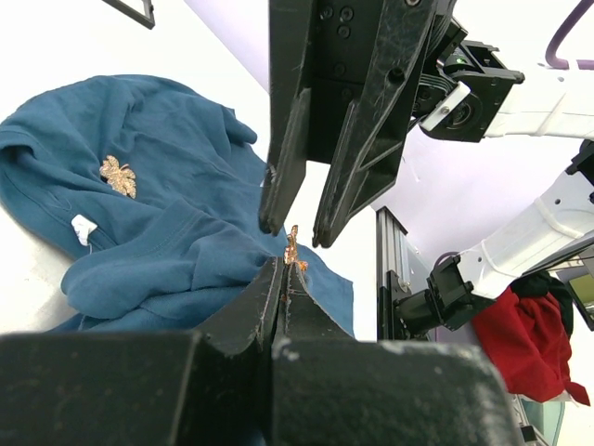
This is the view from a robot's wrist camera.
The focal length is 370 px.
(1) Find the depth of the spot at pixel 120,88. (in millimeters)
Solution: Somewhere near 365 mm.
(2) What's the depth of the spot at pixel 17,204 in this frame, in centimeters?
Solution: Close to 24.9 cm.
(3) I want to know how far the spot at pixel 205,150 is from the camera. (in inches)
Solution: About 16.9 in.
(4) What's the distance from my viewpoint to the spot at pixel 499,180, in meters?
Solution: Maybe 0.756 m.
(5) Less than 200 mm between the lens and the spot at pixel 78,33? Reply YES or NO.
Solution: NO
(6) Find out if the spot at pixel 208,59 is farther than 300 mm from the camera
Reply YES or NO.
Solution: YES
